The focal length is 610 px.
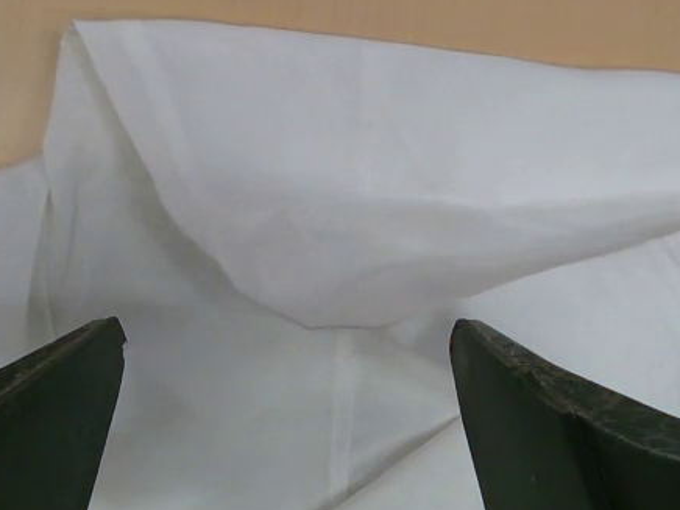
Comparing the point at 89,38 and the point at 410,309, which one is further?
the point at 410,309

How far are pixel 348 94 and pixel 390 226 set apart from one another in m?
0.05

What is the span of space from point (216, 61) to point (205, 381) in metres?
0.11

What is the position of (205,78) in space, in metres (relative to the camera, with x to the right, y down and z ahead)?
(-0.046, -0.060, 0.207)

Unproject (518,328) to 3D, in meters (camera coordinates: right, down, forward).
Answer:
(0.071, 0.029, 0.246)

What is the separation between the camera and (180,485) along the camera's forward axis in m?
0.21

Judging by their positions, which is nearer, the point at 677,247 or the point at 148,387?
the point at 148,387

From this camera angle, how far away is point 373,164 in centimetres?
22.8

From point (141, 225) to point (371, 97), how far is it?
95 millimetres

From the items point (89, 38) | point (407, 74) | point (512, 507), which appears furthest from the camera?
point (407, 74)

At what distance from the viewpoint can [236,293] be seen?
0.22 metres

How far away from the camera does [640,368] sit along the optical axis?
26.5cm

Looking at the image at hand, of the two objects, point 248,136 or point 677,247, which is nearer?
point 248,136

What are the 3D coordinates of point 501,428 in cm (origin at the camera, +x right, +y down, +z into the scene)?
(3.0, 3.2, 11.5)

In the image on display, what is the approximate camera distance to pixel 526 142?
0.807ft

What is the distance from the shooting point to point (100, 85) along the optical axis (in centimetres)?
19.8

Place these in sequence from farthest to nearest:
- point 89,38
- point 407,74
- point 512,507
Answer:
point 407,74, point 89,38, point 512,507

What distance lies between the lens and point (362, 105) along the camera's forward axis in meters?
0.23

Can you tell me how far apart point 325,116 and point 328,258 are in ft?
0.17

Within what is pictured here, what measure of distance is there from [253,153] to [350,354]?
82mm

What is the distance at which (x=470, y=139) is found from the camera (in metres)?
0.24

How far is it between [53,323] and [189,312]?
0.04 metres

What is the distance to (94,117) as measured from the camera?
0.650ft
